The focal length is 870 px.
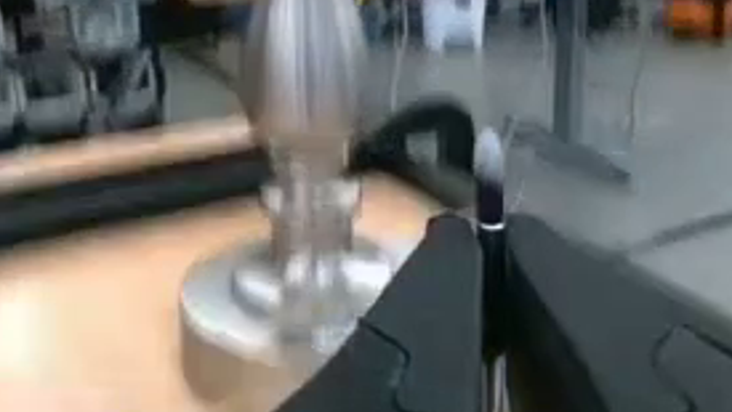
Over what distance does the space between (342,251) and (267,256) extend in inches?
1.54

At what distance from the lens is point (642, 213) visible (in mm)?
2545

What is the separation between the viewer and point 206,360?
0.385 metres

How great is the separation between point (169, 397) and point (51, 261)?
0.167m

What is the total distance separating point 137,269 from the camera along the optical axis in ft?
1.650

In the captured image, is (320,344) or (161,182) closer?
(320,344)

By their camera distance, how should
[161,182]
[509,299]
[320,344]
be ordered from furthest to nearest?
[161,182] > [320,344] > [509,299]

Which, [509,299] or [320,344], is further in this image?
[320,344]

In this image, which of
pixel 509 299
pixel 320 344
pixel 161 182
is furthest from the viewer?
pixel 161 182

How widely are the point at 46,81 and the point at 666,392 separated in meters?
2.134

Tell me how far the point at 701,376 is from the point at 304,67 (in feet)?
0.996

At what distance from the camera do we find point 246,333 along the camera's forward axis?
0.378 metres

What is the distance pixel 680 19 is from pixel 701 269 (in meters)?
2.702

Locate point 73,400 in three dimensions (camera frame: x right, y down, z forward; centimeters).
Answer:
(-12.7, 8.3, 39.1)

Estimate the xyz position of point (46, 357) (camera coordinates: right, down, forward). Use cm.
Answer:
(-15.1, 7.0, 42.2)

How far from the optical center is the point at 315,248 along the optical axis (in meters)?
0.395

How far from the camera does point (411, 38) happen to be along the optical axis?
183.99 inches

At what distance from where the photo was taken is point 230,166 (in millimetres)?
610

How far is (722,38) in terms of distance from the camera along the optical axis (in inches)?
179.68

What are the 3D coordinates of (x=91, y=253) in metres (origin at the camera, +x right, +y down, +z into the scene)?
(-0.162, 0.027, 0.522)

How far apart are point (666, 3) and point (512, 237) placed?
4.911 metres

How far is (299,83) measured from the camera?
35.8 centimetres
